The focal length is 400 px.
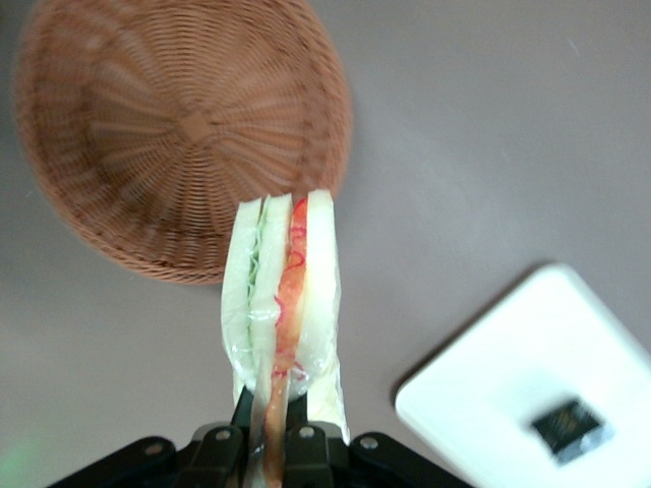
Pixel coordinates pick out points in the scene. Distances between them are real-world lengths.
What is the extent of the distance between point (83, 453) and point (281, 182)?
438mm

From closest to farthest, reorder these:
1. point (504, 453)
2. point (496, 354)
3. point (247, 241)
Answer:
point (247, 241) → point (496, 354) → point (504, 453)

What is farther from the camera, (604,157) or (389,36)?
(604,157)

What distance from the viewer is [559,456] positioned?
1.553ft

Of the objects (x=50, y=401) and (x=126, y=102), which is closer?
(x=126, y=102)

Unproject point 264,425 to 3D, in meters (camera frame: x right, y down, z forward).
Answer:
(-0.020, 0.055, 0.122)

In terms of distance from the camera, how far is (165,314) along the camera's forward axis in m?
0.458

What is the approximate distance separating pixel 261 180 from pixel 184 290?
0.157 m

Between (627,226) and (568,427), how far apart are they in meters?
0.254

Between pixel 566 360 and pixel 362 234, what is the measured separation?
30.4 centimetres

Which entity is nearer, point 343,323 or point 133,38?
point 133,38

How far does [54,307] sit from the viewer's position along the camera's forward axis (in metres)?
0.453

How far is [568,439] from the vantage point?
1.562ft

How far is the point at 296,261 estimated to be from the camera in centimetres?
15.4

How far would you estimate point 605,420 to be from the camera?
512 millimetres

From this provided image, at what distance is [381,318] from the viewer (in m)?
0.466

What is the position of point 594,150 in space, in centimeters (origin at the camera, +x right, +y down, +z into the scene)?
(28.4, -10.5, 41.9)

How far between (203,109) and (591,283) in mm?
473

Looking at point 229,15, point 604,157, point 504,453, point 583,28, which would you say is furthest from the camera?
point 504,453

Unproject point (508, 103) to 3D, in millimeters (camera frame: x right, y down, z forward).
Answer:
(185, -150, 404)

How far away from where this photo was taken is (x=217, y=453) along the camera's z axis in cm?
10.2

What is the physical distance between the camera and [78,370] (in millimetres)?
475

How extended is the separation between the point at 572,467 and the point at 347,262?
0.425 meters
